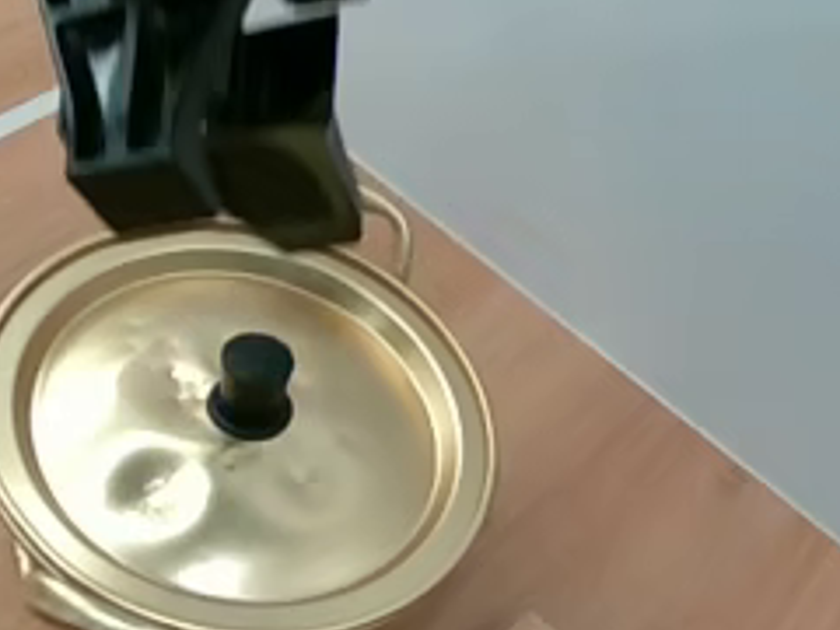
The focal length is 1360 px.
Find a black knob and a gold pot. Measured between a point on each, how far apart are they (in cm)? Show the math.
Black knob: pixel (250, 404), depth ~ 42.2 cm
Gold pot: pixel (218, 519), depth ~ 41.4 cm
Offset in the image plane ~ 3.7 cm
Depth offset = 42.2 - 41.4 = 0.8 cm
Distance = sqrt(offset in the image plane**2 + depth offset**2) = sqrt(3.7**2 + 0.8**2) = 3.8 cm
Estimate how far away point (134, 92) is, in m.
0.233
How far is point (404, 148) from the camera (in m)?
0.610
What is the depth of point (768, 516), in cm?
56.4
